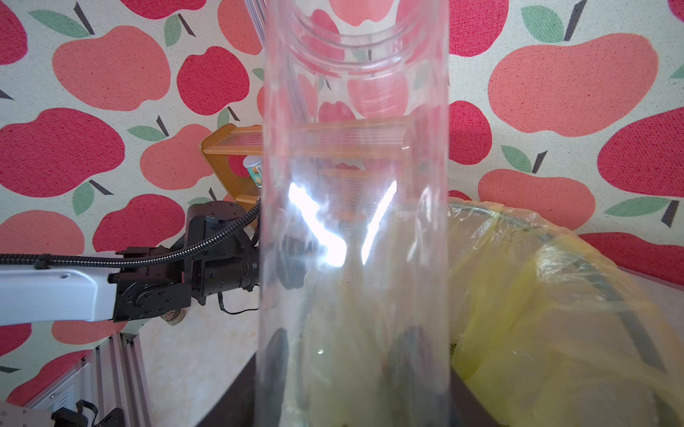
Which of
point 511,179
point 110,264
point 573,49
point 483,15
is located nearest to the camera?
point 110,264

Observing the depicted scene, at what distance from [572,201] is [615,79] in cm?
19.9

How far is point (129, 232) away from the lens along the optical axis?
23.05 inches

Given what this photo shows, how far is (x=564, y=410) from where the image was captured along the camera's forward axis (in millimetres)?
150

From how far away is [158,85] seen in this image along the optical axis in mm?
554

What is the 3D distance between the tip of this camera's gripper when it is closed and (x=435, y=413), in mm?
40

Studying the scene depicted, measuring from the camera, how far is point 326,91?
0.358 ft

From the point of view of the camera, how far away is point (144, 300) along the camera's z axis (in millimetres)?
255

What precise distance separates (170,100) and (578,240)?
0.761m

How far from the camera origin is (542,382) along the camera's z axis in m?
0.169

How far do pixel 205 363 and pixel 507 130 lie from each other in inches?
29.06

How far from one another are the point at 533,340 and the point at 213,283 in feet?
1.059

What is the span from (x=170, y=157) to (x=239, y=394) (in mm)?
700

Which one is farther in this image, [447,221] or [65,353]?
[65,353]

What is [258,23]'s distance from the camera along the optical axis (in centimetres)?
66.1

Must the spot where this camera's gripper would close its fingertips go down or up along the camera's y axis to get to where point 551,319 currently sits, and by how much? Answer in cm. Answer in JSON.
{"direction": "down", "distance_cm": 2.2}

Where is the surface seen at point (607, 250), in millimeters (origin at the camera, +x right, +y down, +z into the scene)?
(491, 77, 443)

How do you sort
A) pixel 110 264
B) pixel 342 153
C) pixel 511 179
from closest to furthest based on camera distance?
pixel 342 153 < pixel 110 264 < pixel 511 179

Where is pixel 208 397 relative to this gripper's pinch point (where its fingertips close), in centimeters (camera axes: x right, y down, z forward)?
(-25.3, 28.2, 35.1)

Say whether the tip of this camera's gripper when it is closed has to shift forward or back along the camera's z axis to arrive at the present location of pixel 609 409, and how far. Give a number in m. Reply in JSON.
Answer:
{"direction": "forward", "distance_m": 0.035}

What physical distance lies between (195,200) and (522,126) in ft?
2.581

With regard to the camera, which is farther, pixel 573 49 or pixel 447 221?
pixel 573 49

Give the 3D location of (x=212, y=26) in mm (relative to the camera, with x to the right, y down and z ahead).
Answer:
(-331, -422, 599)

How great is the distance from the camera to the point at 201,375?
18.89 inches

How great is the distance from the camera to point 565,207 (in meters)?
0.455

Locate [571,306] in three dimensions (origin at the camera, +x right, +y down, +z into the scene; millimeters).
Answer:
(153, 63, 161)

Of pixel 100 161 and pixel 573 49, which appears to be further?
pixel 100 161
